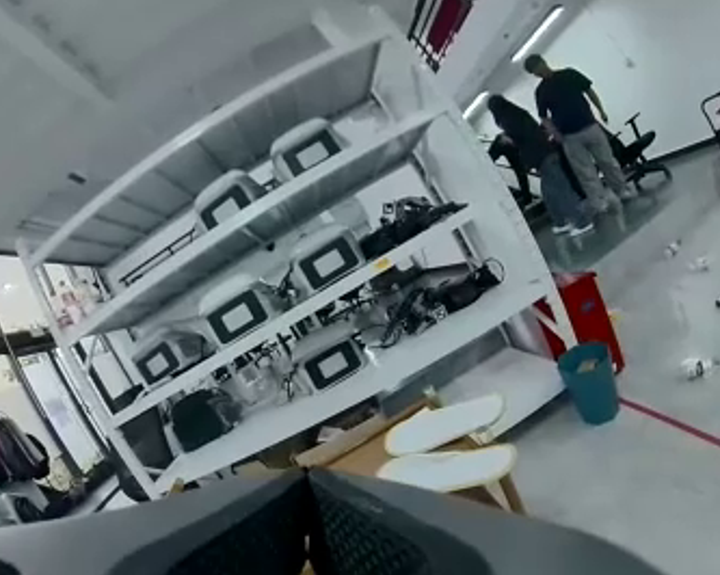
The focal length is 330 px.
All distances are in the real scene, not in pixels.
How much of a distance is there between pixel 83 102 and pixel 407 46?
184.0cm

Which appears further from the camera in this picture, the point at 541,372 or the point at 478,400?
the point at 541,372

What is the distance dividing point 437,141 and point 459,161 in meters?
0.152

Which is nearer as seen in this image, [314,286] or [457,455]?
[457,455]

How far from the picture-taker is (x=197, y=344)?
57.40 inches

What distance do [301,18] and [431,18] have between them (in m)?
3.452

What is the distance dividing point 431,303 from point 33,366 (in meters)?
5.885

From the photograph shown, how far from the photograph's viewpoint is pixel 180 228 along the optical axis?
1713mm

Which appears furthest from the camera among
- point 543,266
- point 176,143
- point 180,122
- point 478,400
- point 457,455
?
point 180,122

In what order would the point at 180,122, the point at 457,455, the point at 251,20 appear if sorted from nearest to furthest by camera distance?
1. the point at 457,455
2. the point at 251,20
3. the point at 180,122

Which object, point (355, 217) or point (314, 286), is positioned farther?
point (355, 217)

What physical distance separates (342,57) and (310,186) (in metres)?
0.571

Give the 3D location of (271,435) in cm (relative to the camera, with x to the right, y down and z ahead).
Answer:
(-35.3, 60.7, 122.1)

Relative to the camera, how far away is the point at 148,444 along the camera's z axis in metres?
1.519

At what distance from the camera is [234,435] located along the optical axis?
4.540ft

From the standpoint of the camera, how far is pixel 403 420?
0.726m

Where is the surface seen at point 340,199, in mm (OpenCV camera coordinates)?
(-103, -495, 1824)

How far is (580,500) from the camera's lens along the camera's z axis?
904 mm

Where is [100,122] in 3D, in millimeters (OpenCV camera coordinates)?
(-1614, -1111, 1604)

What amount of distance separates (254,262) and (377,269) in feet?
2.907

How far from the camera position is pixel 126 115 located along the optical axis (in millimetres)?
1699

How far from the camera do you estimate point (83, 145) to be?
1.634m

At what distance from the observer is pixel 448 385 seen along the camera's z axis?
71.53 inches
